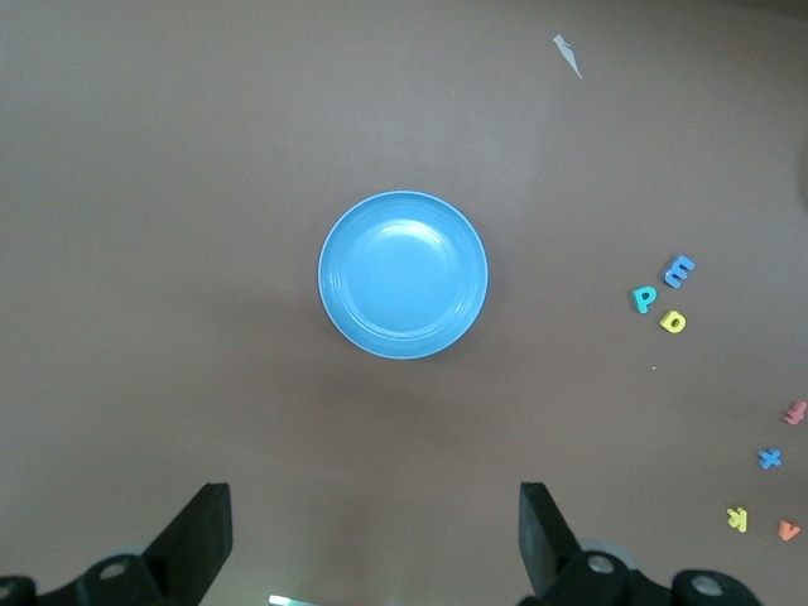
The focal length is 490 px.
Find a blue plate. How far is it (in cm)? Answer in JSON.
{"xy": [402, 258], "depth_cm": 58.4}
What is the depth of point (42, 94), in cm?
55.0
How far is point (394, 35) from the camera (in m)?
0.544
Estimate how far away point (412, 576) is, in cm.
67.5
